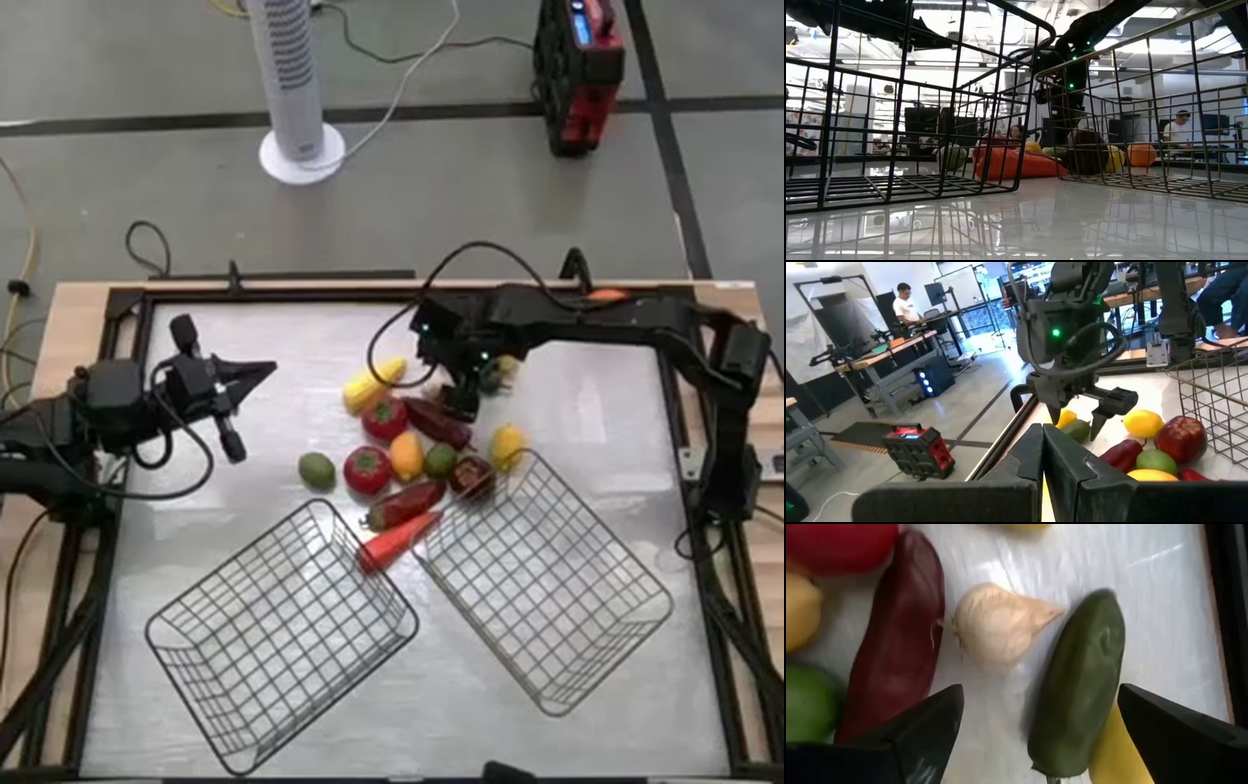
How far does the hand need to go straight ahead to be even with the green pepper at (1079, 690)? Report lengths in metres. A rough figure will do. around 0.03 metres
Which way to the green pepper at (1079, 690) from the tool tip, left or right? right
